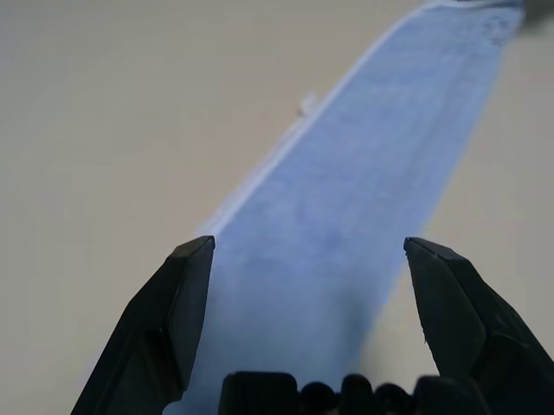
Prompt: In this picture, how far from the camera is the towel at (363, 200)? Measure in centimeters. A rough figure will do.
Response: ~19 centimeters

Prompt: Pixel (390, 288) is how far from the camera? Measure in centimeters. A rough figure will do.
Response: ~16 centimeters

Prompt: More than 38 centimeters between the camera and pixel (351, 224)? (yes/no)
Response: no

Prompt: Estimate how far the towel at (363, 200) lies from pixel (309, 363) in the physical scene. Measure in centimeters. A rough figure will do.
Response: ~9 centimeters

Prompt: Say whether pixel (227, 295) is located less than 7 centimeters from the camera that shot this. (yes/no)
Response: no

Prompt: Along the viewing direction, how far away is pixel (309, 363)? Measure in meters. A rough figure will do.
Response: ~0.14 meters

